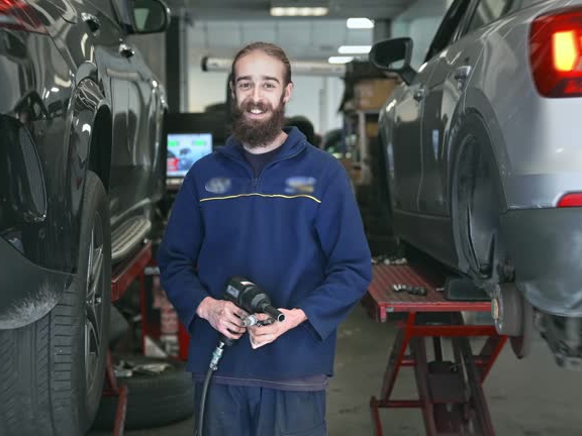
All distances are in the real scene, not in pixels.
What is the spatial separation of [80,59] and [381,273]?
5.57ft

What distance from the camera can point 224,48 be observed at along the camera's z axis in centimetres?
2189

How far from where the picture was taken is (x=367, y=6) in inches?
532

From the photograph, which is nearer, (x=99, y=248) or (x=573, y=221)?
(x=573, y=221)

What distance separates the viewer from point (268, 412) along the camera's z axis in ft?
6.25

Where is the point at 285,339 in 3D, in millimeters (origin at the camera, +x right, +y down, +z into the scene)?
(-14, 296, 1884)

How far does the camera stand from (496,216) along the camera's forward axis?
2354mm

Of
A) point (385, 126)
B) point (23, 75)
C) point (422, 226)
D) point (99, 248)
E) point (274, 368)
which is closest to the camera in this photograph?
point (23, 75)

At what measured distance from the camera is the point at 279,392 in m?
1.90

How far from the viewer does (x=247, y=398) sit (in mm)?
1930

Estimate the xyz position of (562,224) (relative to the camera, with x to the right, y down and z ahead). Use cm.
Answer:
(61, 1, 176)

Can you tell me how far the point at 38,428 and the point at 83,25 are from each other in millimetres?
1092

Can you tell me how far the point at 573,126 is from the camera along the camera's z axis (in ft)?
5.73

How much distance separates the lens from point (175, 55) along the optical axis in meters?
13.8

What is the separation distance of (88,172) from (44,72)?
0.46 meters

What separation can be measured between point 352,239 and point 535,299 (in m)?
0.45

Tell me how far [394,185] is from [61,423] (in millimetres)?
2190

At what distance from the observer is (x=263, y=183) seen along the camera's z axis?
1.90 m

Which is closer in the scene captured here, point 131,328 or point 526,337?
point 526,337

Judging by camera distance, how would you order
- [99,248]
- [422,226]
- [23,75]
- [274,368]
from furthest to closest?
1. [422,226]
2. [99,248]
3. [274,368]
4. [23,75]

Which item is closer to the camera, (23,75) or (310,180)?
(23,75)

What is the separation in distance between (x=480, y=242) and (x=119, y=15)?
1.67 metres

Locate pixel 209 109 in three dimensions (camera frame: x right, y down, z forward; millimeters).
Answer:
(-977, -1304, 9261)
